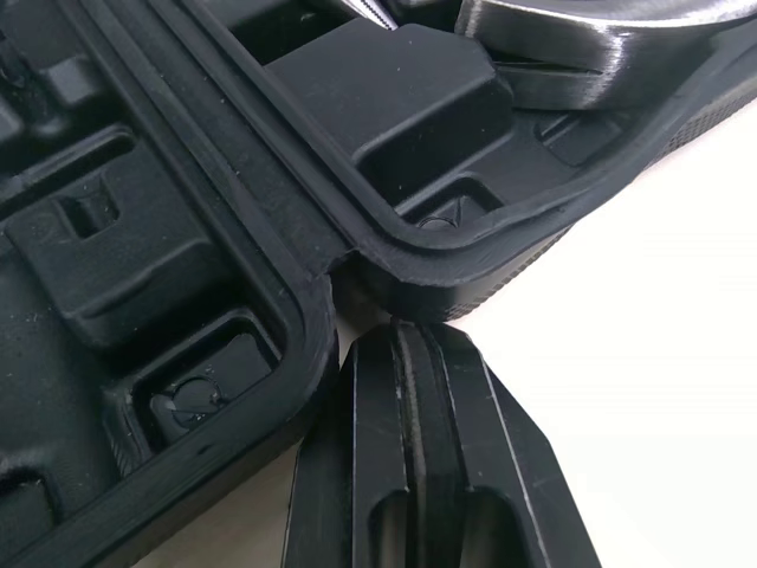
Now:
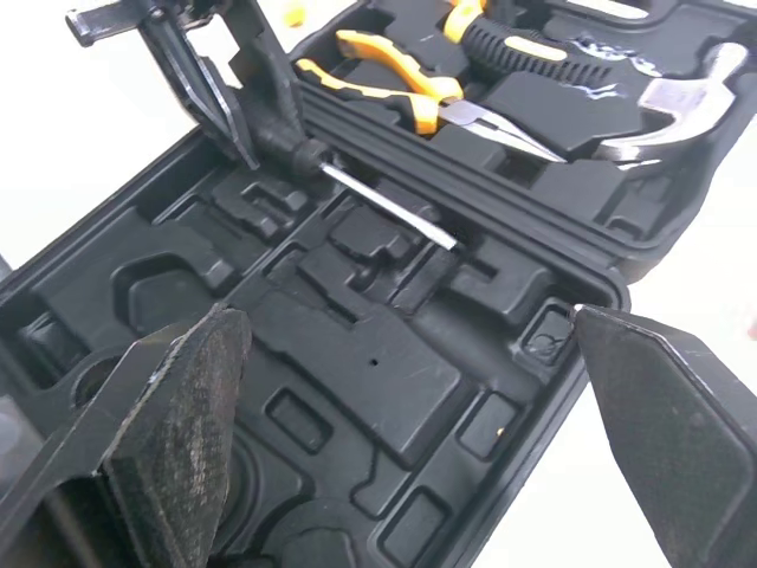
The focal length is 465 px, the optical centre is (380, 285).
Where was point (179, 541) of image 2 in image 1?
on the gripper
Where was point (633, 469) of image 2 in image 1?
on the gripper
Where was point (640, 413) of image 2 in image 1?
on the gripper
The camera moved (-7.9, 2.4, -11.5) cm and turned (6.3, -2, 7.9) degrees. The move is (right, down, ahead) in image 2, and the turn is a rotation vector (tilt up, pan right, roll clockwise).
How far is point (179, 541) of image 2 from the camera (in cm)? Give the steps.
Same point in image 1: it moves with the camera, so can't triangulate
Depth by eye ≈ 6.3 cm
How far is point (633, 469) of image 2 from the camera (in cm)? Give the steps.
Same point in image 1: it moves with the camera, so can't triangulate
Depth by eye ≈ 7.7 cm
